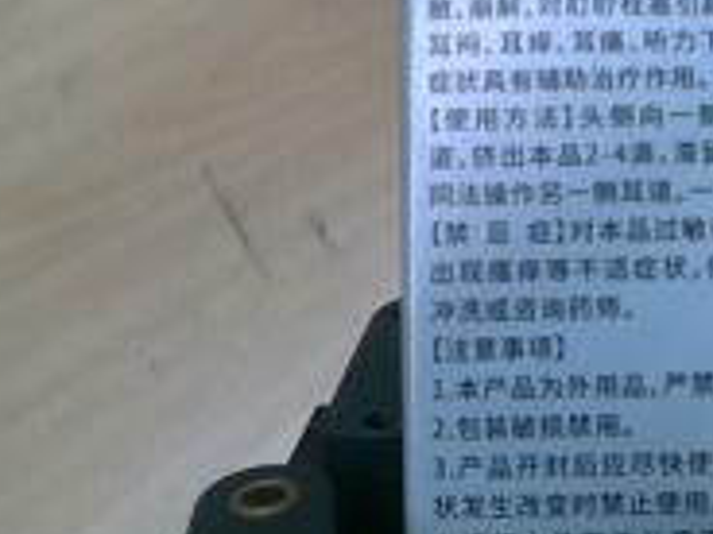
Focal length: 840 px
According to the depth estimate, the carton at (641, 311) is 68 millimetres from the camera.
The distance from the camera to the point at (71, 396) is 265 millimetres.
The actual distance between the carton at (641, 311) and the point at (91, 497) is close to 221 millimetres.
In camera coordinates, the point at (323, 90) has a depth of 272 millimetres.
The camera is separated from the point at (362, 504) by 79 millimetres.
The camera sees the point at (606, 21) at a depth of 71 millimetres.
